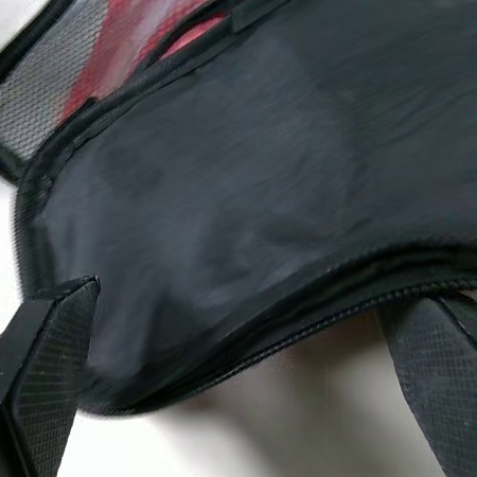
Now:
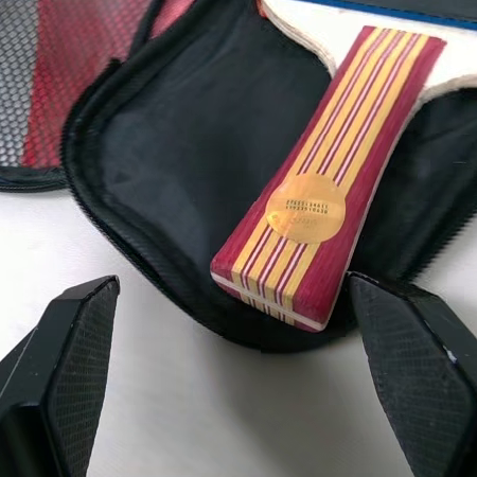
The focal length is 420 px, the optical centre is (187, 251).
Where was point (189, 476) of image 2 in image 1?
out of view
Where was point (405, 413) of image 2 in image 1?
on the gripper
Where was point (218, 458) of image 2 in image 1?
out of view
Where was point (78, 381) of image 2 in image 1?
on the gripper
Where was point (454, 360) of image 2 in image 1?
on the gripper
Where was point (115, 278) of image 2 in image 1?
on the gripper
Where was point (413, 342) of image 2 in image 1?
on the gripper
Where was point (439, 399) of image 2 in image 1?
on the gripper
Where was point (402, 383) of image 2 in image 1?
on the gripper
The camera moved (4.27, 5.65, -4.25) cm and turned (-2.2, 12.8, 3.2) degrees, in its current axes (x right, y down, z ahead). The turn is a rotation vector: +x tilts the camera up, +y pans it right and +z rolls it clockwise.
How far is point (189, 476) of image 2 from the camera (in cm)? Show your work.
Match in image 1: out of view, so can't triangulate
Depth ≈ 11.3 cm
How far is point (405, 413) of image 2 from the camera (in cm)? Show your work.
Match in image 1: it moves with the camera, so can't triangulate
Depth ≈ 7.7 cm
